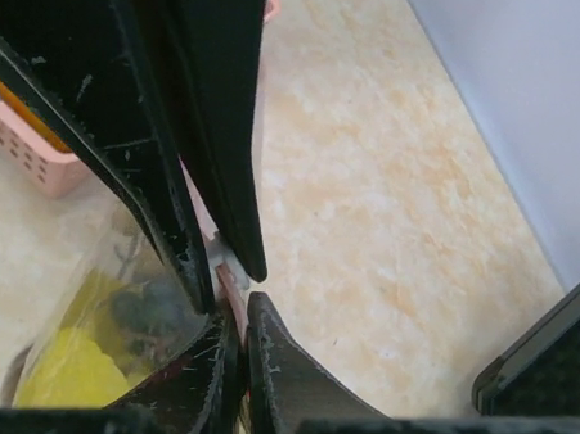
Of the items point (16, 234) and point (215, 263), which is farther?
point (16, 234)

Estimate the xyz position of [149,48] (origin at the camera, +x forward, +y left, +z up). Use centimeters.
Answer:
(8.7, 2.2, 2.7)

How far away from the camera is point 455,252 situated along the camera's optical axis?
2.076 ft

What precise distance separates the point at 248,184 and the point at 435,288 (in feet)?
1.715

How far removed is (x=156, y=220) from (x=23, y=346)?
34.8cm

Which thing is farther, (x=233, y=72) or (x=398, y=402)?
(x=398, y=402)

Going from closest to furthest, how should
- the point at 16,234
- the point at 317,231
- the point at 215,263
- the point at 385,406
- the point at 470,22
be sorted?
the point at 215,263, the point at 16,234, the point at 385,406, the point at 317,231, the point at 470,22

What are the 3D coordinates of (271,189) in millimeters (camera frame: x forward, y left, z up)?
(552, 19, 27)

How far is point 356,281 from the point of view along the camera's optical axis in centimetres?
55.2

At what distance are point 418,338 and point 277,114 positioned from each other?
0.273 meters

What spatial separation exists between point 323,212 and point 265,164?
0.249ft

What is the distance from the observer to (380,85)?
2.295 ft

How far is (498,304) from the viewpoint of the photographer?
630mm

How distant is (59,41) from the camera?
69mm

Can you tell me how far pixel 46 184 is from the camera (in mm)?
423

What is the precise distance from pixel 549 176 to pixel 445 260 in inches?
8.32

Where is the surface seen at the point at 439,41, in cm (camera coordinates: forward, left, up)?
(80.8, -21.1, 25.0)

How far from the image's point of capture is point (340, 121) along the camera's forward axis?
638mm

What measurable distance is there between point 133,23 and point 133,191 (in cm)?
2.9

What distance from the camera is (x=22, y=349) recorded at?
0.388 m

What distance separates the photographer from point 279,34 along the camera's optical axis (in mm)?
657

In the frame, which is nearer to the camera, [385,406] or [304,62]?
[385,406]

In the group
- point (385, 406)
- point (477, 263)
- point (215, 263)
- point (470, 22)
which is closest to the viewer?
point (215, 263)
